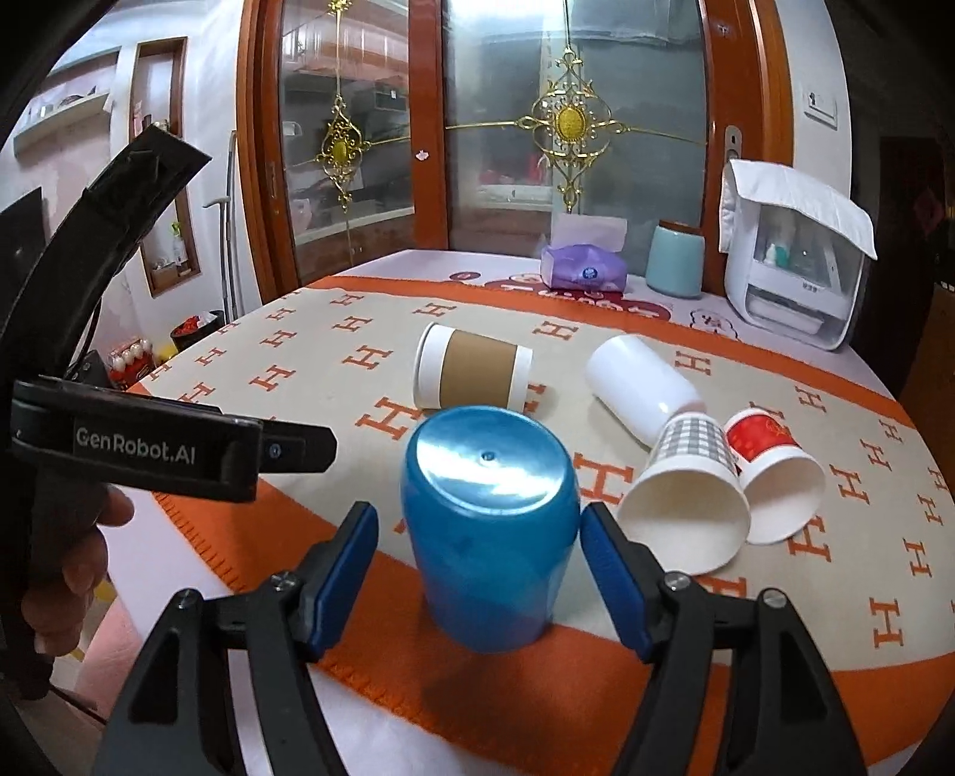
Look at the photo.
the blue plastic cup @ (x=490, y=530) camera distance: 0.10 m
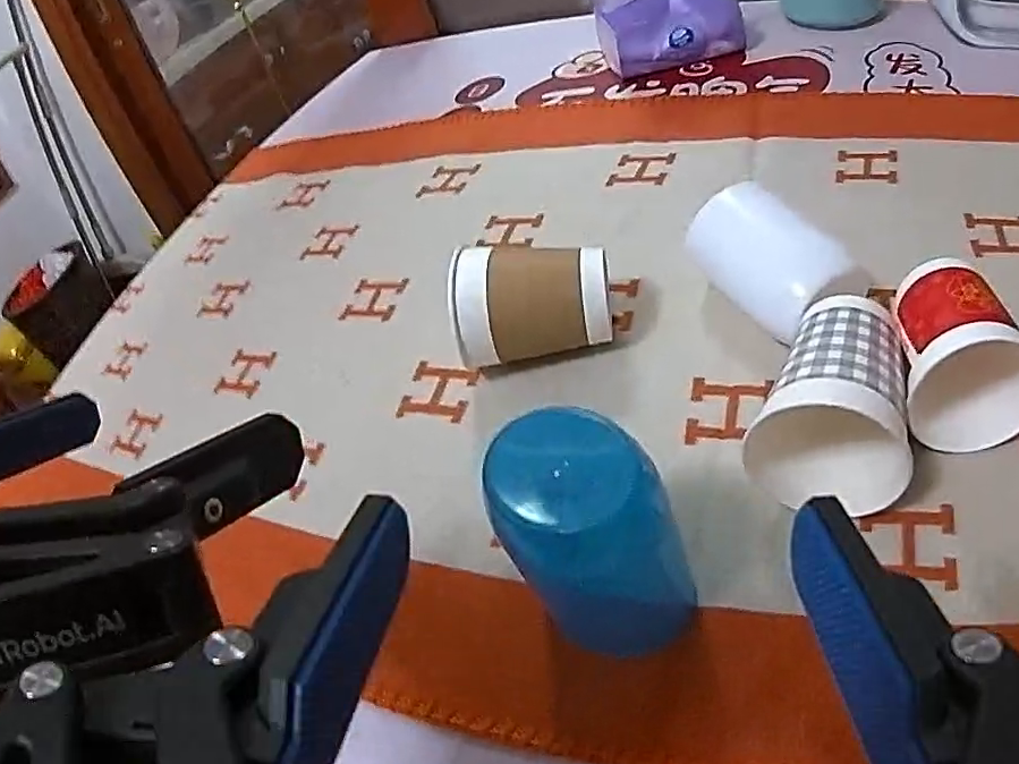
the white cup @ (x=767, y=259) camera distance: 0.36 m
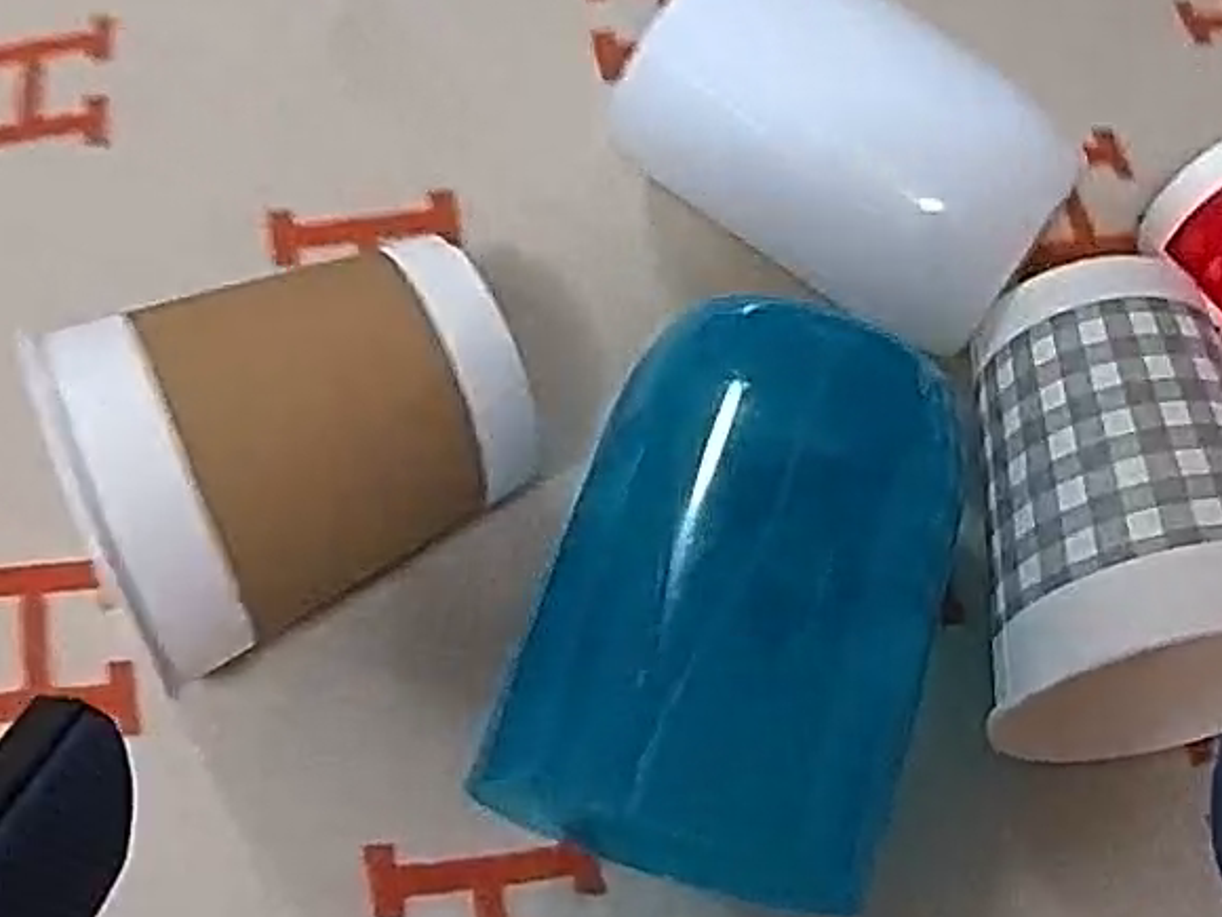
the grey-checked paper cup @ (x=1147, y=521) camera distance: 0.21 m
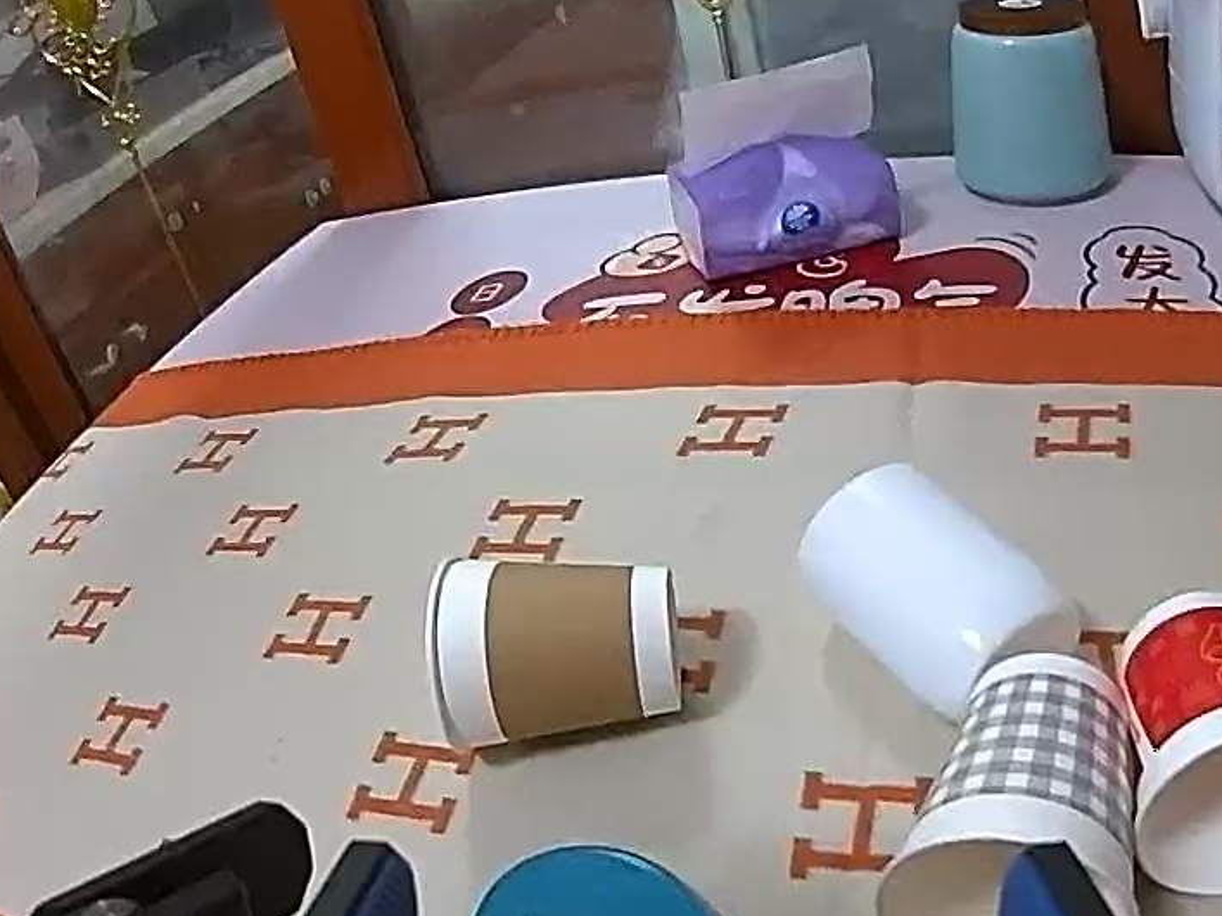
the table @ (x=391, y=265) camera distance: 0.81 m
